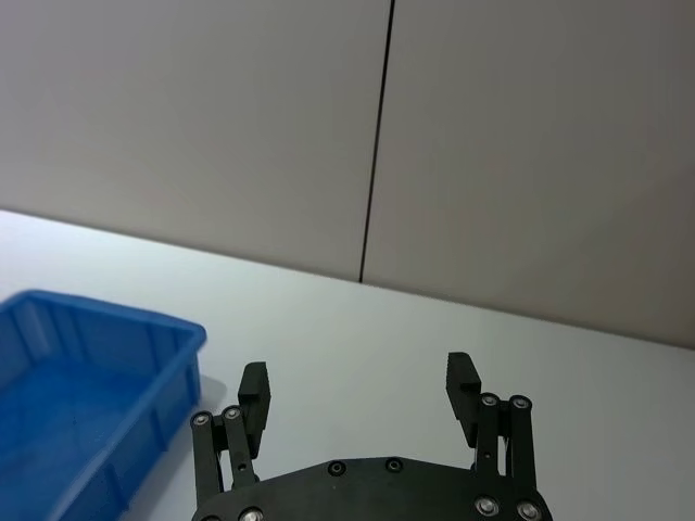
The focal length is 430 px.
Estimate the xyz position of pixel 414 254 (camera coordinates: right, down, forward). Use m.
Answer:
(0.084, -0.008, 0.521)

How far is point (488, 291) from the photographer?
518mm

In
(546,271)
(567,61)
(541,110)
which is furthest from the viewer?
(546,271)

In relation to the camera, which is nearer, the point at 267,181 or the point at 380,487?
the point at 380,487

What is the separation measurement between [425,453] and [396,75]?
1.165 ft

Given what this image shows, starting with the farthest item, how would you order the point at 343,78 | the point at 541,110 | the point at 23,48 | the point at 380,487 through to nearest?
the point at 23,48, the point at 343,78, the point at 541,110, the point at 380,487

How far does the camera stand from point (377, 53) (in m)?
0.427

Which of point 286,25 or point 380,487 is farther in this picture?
point 286,25

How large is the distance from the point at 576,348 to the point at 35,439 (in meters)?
0.513

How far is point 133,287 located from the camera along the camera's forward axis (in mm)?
508

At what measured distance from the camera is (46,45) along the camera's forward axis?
0.514 meters

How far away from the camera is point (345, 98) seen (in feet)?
1.494

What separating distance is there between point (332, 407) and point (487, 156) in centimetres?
29.4

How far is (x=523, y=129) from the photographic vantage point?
422 mm

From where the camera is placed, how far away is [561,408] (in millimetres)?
397

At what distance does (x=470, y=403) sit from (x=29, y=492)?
1.033 ft

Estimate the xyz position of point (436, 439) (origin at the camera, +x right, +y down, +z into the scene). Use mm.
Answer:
(76, 151, 360)

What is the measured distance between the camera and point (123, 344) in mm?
372

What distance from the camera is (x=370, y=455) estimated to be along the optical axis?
0.342 m

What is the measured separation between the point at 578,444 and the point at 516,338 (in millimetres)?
133

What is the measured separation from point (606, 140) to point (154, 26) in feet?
1.603

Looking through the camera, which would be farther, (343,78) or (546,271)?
(546,271)

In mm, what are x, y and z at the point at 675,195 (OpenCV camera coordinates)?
(322, -64, 413)
